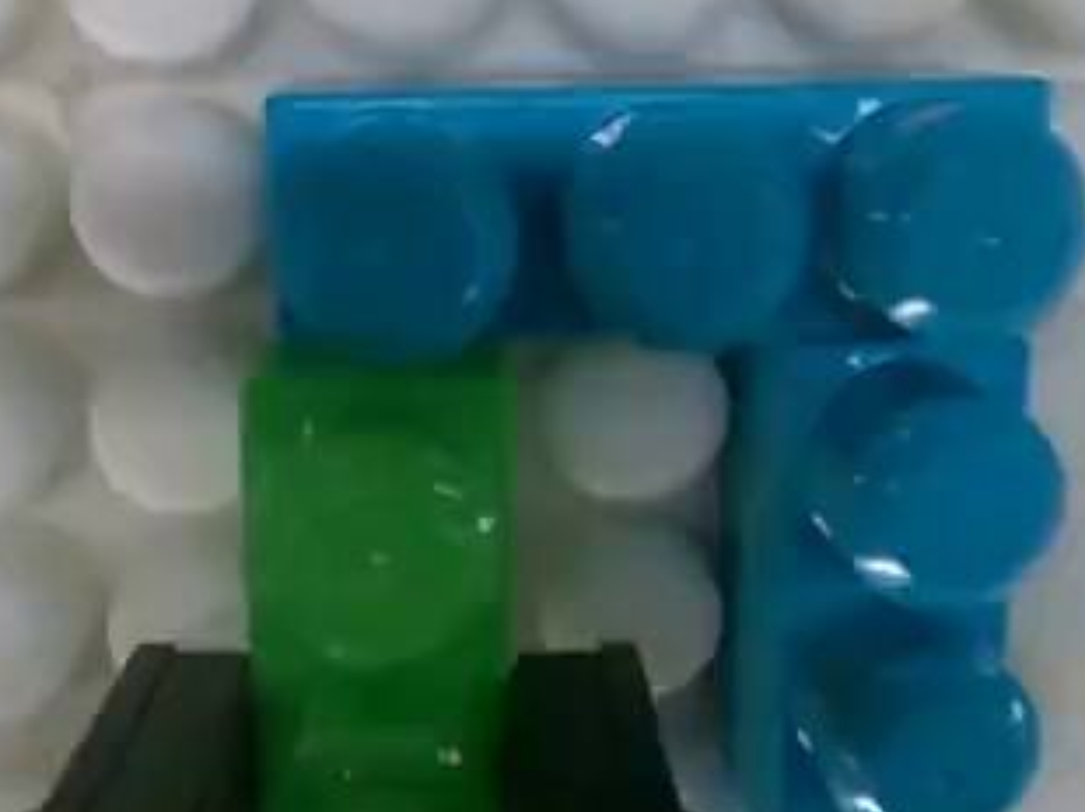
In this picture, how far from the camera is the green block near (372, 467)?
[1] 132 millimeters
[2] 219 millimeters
1

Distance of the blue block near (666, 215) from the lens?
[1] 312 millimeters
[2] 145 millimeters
2

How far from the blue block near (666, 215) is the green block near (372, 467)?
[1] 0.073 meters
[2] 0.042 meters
2

